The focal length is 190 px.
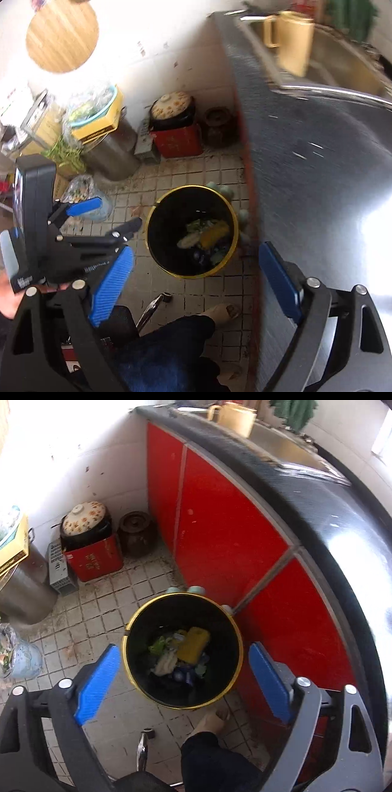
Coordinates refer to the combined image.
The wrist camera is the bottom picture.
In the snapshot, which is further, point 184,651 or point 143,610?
point 184,651

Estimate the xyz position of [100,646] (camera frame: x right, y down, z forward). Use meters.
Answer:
(-0.447, 0.238, 0.766)

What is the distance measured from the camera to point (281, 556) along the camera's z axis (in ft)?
0.877

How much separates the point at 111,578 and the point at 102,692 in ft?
3.100

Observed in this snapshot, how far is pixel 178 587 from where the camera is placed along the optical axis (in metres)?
0.954

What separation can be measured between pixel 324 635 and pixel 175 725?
74.3cm

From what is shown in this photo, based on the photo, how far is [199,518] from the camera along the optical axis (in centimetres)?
47.9

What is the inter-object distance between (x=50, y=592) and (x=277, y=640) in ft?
3.269

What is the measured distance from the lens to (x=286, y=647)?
33.0 cm

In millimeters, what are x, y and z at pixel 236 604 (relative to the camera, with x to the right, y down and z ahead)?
(105, 23, 475)

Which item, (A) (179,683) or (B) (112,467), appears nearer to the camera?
(A) (179,683)

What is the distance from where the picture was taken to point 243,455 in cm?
21.8

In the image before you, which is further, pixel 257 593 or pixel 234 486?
pixel 257 593

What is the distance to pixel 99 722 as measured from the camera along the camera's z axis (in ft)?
2.013

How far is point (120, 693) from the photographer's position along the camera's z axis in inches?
27.29

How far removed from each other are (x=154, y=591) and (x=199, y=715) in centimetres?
64.2

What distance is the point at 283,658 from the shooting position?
348 millimetres
